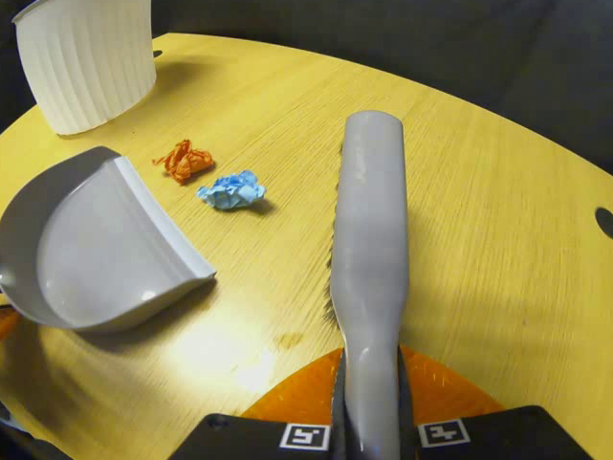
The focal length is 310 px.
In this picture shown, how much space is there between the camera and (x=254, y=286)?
9.10 inches

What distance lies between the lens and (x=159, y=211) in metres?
0.26

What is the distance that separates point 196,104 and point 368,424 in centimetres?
43.2

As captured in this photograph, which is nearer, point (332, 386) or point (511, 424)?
point (511, 424)

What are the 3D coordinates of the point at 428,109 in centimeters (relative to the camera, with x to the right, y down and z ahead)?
(17.1, -20.0, 38.8)

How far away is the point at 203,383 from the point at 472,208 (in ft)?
1.01

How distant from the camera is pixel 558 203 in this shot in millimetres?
293

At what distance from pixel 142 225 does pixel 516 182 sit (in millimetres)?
415

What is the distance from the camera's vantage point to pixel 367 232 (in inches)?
4.79

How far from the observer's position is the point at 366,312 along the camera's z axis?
4.30 inches

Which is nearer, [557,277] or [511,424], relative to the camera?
[511,424]

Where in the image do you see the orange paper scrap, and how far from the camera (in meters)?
[184, 160], 0.277 meters

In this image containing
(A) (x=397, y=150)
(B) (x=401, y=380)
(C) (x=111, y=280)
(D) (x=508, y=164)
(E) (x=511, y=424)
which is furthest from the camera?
(D) (x=508, y=164)

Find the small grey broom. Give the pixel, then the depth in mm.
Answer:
(368, 229), 122 mm

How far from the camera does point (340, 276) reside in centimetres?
11.8

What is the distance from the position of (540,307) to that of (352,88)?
1.332 feet

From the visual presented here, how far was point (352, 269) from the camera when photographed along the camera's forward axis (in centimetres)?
11.7

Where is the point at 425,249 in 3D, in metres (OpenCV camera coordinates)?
(0.104, 0.020, 0.255)

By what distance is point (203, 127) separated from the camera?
342mm
